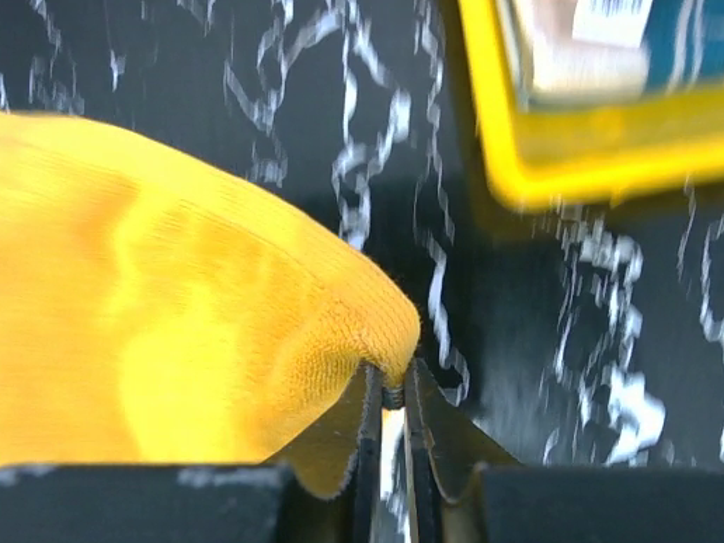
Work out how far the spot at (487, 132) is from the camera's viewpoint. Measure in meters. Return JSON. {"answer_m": 0.224}
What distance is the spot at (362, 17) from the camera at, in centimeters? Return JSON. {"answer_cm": 30.0}
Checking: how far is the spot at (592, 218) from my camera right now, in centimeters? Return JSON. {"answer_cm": 27.4}
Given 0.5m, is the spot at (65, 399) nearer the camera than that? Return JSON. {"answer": true}
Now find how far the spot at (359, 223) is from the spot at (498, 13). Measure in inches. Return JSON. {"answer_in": 4.6}
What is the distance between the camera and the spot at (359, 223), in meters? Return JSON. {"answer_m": 0.290}
